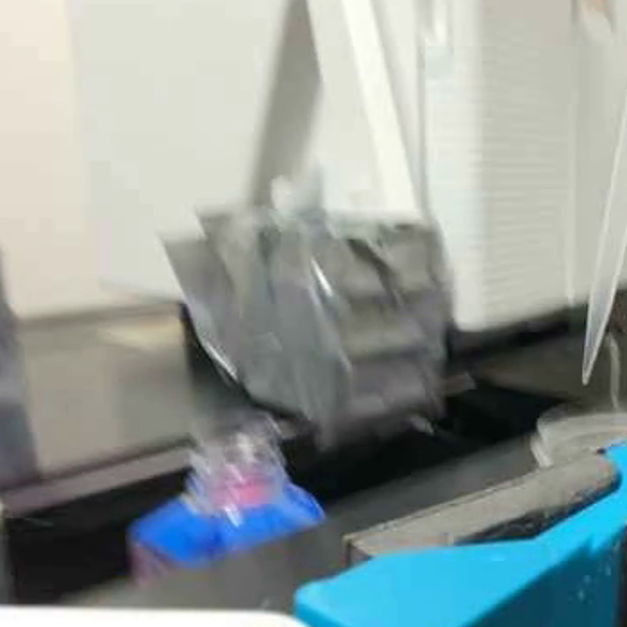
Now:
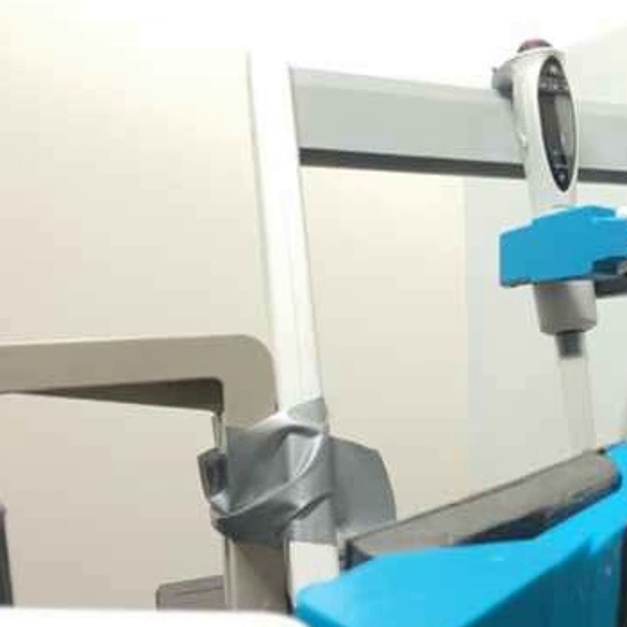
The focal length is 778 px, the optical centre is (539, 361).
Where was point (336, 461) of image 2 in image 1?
out of view
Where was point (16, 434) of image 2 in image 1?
out of view
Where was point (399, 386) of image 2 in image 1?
[18, 132]
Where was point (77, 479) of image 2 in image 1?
out of view
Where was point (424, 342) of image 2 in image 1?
[48, 79]
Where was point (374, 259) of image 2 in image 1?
out of view
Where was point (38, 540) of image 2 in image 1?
out of view
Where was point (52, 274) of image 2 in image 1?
out of view
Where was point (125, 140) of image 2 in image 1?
out of view
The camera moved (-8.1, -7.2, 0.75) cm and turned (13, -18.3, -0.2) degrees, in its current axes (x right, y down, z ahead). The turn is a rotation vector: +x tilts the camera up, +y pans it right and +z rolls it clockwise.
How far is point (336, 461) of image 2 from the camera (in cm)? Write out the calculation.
Same point in image 1: out of view, so can't triangulate
Depth by eye ≈ 35.9 cm
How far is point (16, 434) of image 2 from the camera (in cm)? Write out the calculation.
Same point in image 1: out of view, so can't triangulate
Depth by eye ≈ 90.0 cm
